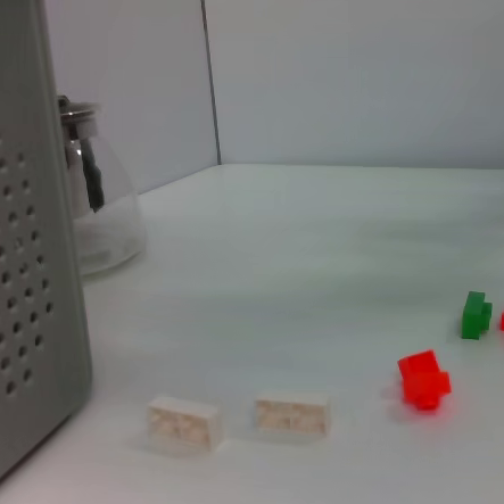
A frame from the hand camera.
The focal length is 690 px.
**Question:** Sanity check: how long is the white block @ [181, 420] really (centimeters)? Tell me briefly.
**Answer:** I make the white block @ [181, 420] about 3.3cm.

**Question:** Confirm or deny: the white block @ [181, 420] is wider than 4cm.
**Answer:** No

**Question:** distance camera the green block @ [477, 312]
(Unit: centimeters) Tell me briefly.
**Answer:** 37.0cm or so.

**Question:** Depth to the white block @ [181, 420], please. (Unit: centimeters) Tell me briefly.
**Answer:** Depth: 29.0cm.

